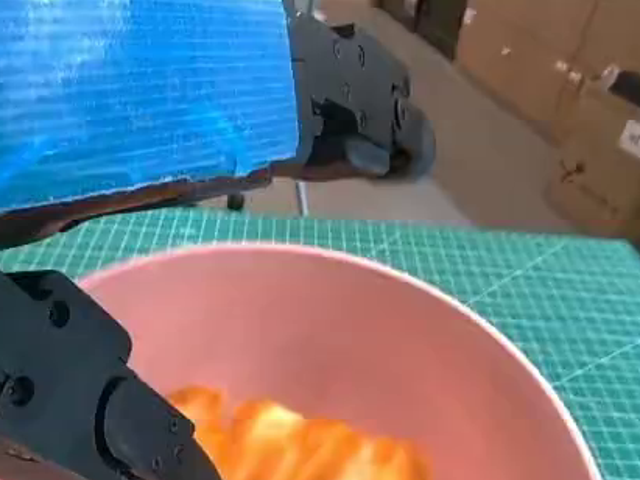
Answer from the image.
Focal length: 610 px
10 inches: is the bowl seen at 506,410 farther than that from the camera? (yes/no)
No.
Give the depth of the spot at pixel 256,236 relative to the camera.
16.6 inches.
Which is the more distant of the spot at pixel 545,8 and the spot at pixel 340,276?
The spot at pixel 545,8.
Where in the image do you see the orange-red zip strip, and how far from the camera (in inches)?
Can't see any orange-red zip strip.
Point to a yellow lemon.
Yellow lemon not found.
